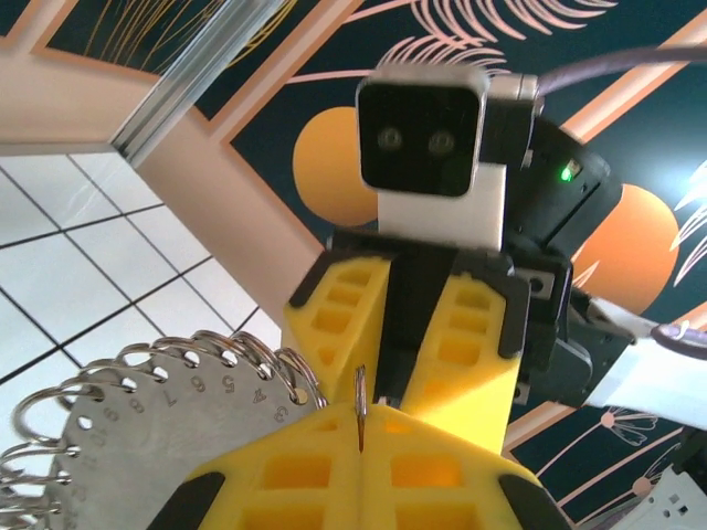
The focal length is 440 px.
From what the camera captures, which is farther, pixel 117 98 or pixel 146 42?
pixel 117 98

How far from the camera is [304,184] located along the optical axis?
2.232 feet

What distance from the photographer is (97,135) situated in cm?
61.8

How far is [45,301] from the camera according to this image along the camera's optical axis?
0.374m

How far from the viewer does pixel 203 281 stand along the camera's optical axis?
0.579 meters

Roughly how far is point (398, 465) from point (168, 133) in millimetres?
721

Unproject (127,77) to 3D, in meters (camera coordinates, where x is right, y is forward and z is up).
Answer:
(-0.288, 0.558, 0.245)

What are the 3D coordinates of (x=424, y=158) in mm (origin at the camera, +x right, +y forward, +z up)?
(26, 155, 39)

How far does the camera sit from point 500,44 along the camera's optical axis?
58.9 centimetres

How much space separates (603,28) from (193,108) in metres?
0.585

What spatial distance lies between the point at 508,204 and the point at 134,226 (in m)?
0.469

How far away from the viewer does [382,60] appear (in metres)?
0.615

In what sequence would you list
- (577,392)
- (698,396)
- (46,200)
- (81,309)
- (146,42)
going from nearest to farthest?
(577,392) → (698,396) → (81,309) → (46,200) → (146,42)

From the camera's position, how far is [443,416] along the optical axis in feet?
0.343

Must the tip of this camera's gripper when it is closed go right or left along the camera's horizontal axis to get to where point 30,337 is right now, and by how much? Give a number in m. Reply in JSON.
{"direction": "left", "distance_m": 0.255}

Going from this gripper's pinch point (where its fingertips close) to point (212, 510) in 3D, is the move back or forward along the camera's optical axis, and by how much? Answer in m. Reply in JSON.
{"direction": "back", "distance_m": 0.038}

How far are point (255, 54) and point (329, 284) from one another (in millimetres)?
596

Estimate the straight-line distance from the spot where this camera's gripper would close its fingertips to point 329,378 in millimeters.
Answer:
19

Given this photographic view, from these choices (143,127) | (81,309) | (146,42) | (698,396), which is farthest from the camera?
(143,127)

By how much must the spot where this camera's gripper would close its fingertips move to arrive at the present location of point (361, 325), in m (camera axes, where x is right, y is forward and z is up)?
(0.002, 0.034, 0.017)

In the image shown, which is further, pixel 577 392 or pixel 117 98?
pixel 117 98

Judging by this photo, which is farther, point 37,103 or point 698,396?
point 37,103

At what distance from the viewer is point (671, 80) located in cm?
57.5

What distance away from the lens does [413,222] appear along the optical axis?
17.6 centimetres

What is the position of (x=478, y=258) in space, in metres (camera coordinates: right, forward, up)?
(0.046, 0.156, 0.003)

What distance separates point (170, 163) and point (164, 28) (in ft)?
0.710
